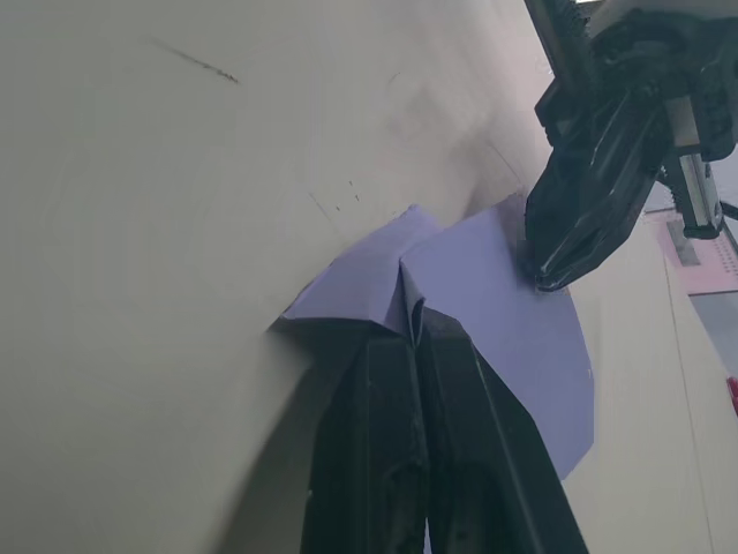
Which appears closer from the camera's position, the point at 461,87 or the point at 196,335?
the point at 196,335

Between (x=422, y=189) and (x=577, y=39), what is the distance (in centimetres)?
6.6

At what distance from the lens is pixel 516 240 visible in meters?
0.144

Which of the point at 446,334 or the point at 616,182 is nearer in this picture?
the point at 446,334

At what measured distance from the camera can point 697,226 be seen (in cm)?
16.8

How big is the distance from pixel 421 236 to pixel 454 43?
0.384ft

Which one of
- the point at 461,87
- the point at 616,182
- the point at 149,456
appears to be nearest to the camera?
the point at 149,456

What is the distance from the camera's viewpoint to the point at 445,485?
2.37 inches

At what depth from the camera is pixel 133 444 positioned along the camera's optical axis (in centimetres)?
6.6

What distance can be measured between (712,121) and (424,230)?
99 millimetres

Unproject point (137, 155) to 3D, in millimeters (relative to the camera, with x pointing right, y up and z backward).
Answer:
(-40, 20, -77)

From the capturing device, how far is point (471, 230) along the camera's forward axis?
5.18 inches

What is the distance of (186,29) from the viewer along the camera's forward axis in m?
0.091

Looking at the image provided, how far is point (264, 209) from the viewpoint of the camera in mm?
94

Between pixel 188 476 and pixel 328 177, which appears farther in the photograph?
pixel 328 177

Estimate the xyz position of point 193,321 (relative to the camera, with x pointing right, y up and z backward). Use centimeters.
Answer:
(-3.0, -0.8, -7.6)

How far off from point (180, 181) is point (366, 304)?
0.042m

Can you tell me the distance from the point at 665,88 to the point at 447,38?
88mm

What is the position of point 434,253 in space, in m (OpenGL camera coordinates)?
(0.017, 0.005, -0.118)

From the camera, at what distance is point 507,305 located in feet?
0.433

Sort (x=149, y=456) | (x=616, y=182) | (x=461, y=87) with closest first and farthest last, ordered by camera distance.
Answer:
1. (x=149, y=456)
2. (x=616, y=182)
3. (x=461, y=87)

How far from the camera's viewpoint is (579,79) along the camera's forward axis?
0.145m

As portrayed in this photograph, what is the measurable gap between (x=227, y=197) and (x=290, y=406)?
4.2 cm
